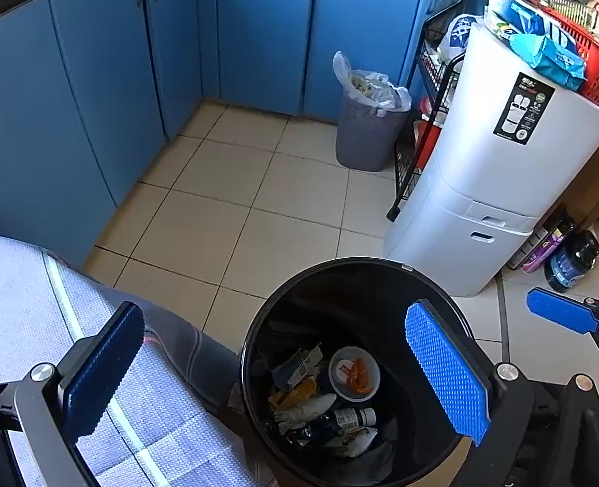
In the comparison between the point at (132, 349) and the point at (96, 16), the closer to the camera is the point at (132, 349).
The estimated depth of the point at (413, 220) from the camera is 80.0 centimeters.
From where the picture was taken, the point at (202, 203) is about 102.0 centimeters away.
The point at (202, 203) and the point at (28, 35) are 75.1 centimeters apart.
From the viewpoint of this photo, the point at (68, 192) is 65.7 centimeters away.
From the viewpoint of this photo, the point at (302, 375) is 44.2 centimeters away.
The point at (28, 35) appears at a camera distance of 34.9 centimeters.
